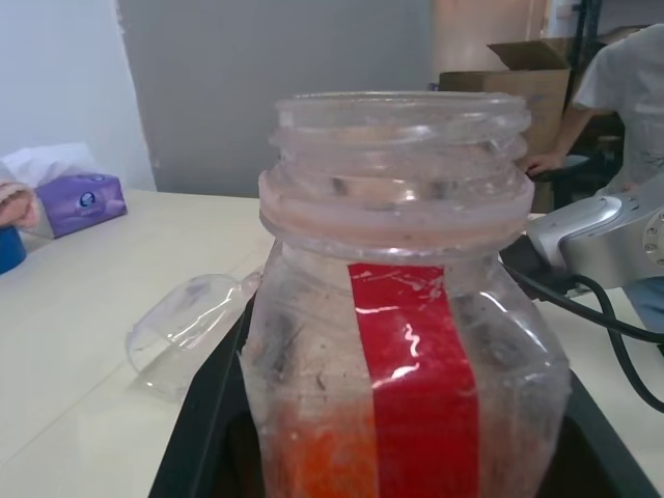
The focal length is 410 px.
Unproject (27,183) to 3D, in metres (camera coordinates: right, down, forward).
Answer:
(-0.436, -0.097, 0.582)

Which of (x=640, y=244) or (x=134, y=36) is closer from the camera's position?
(x=640, y=244)

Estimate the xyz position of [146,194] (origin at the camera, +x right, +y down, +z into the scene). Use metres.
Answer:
(-0.355, -0.108, 0.787)

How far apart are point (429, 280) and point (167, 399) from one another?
27.7 centimetres

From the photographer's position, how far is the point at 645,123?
1011mm

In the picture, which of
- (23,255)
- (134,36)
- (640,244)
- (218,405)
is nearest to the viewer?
(218,405)

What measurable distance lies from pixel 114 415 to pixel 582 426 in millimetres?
297

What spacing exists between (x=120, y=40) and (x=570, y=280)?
85.7 cm

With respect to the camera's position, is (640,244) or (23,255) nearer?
(640,244)

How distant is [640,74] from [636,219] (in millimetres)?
1044

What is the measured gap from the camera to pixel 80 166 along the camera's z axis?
643mm

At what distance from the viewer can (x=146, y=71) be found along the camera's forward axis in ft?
2.56

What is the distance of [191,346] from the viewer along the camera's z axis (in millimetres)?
333

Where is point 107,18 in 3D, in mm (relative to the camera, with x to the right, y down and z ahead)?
(-407, -423, 738)

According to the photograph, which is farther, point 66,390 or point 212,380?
point 66,390

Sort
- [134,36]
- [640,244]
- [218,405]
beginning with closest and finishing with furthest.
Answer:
[218,405]
[640,244]
[134,36]

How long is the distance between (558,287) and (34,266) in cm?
57.1

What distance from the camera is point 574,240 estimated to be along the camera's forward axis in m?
0.26

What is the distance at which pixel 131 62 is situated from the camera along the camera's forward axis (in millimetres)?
783

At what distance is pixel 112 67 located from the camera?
2.493ft

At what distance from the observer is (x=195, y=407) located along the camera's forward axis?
0.06 metres

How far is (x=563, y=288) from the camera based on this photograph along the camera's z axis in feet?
0.89

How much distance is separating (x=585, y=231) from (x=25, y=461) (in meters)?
0.38
